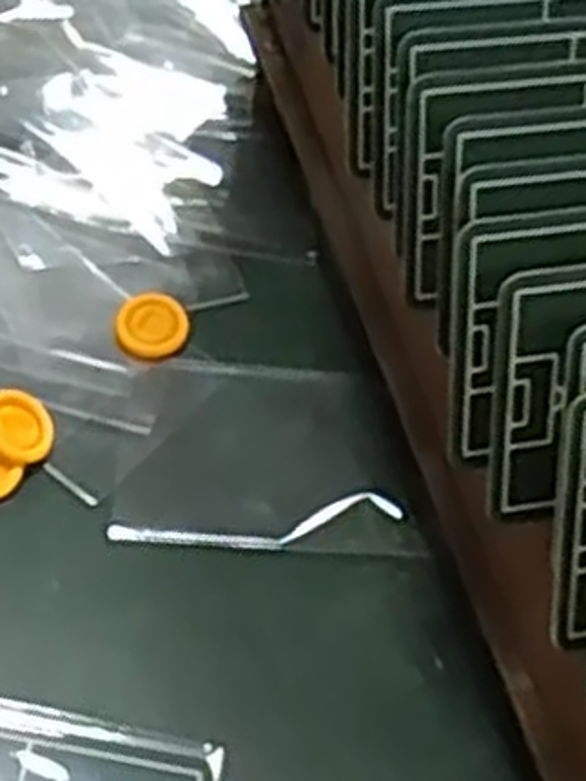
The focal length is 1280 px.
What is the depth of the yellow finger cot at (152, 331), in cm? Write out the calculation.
Edges: (113, 327), (191, 327)
Real size ≈ 2.2 cm
Apparent size = 191 - 113 = 78 px
Distance from the camera = focal length × real size / apparent size = 1280 × 2.2 / 78 = 36.1 cm
